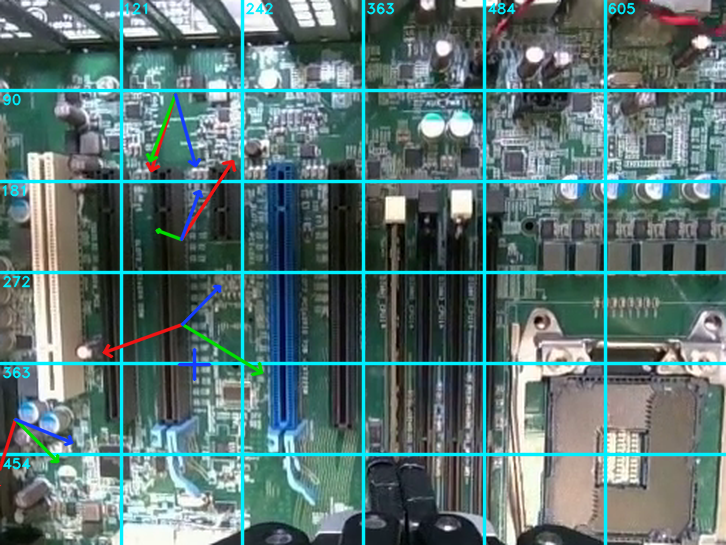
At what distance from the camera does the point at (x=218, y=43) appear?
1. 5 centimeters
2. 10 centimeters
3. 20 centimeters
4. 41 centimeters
3. 20 centimeters

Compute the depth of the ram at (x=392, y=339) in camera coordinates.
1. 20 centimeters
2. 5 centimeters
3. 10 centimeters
1. 20 centimeters

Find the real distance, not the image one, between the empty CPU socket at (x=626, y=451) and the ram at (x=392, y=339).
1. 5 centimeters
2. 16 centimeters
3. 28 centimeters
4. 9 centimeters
4. 9 centimeters

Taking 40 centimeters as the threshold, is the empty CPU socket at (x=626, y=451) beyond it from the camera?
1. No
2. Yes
1. No

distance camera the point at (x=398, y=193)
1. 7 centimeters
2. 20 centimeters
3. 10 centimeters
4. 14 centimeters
2. 20 centimeters

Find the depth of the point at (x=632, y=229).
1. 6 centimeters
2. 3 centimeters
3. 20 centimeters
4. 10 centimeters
3. 20 centimeters

